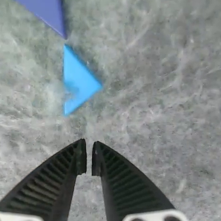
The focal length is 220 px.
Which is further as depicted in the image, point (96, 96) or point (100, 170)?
point (96, 96)

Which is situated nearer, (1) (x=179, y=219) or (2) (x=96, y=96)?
(1) (x=179, y=219)

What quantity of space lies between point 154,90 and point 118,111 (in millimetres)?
29

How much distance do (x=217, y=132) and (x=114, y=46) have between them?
97 millimetres

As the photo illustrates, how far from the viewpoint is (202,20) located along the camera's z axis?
0.133 metres

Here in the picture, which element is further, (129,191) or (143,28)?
(143,28)

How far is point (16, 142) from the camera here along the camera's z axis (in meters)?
0.165

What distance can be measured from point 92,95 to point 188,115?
0.227ft

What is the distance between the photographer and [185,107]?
0.155 metres

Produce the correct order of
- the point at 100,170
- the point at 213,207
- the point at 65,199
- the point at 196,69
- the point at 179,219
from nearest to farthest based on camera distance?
the point at 179,219
the point at 65,199
the point at 100,170
the point at 196,69
the point at 213,207

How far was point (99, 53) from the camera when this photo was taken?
0.140m

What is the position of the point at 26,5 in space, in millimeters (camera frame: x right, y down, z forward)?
(-47, -59, 123)

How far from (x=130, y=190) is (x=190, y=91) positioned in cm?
8.7

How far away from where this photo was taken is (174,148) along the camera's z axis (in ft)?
0.551

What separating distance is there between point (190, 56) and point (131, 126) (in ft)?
0.200

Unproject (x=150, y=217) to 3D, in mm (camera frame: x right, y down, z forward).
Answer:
(13, 36, 74)

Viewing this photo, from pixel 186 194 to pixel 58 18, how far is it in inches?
6.46

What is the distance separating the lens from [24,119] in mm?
157

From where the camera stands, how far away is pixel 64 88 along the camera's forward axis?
14.5 centimetres

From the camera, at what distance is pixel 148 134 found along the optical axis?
6.42 inches

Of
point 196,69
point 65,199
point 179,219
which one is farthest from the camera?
point 196,69

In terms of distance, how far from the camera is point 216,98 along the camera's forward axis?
0.500ft

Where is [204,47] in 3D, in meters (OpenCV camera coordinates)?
(0.058, -0.039, 0.139)
